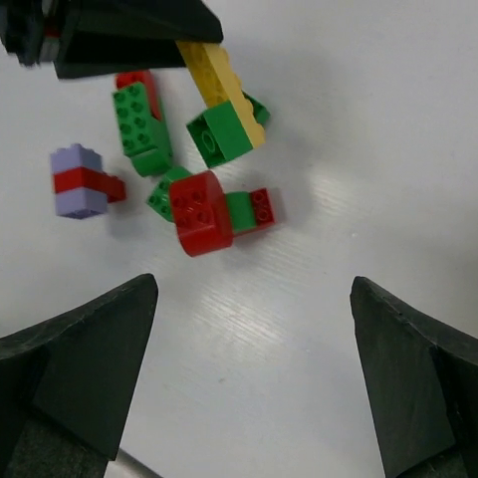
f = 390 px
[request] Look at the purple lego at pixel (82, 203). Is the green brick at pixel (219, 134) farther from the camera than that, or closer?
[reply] Closer
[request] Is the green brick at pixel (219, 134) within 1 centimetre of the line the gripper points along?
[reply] Nope
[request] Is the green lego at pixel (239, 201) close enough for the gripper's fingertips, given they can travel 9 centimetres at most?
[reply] Nope
